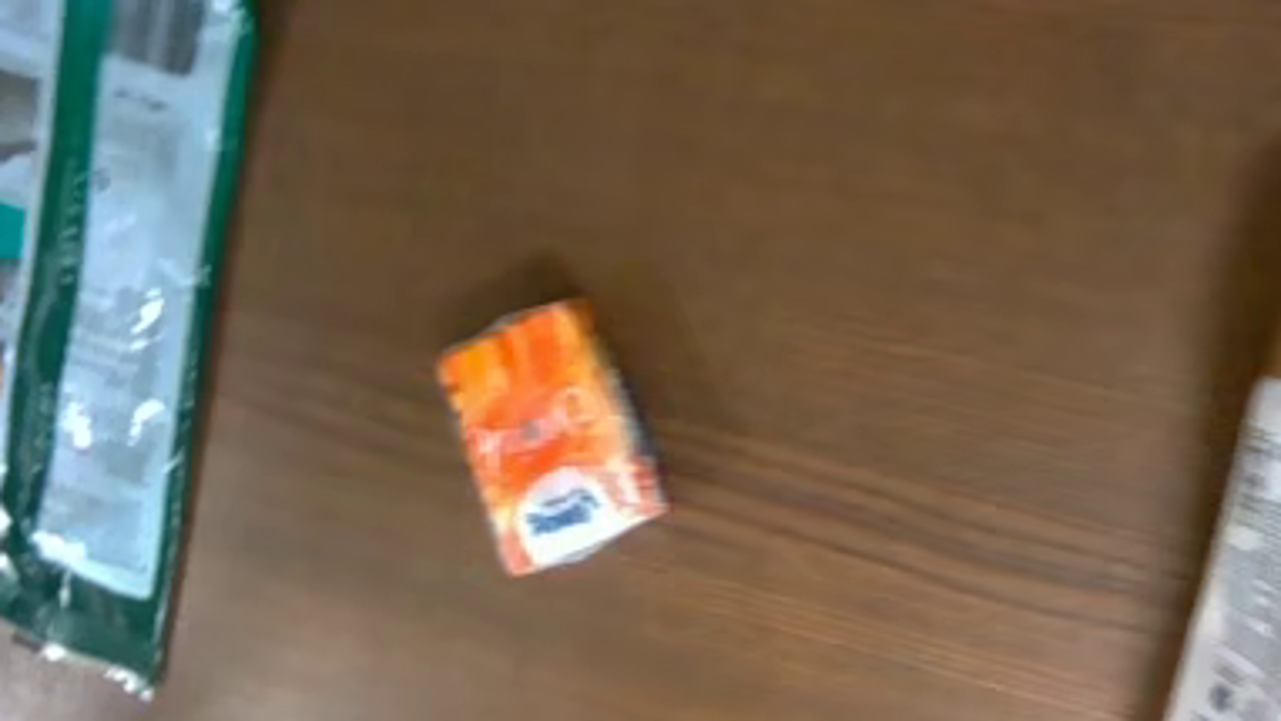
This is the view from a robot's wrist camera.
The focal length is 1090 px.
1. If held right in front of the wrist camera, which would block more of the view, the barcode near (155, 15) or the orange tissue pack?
The orange tissue pack.
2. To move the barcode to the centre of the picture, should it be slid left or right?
Right.
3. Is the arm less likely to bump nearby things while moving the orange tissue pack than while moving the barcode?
No.
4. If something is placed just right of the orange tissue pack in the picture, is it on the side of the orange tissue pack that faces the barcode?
No.
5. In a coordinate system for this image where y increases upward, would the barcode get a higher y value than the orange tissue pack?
Yes.
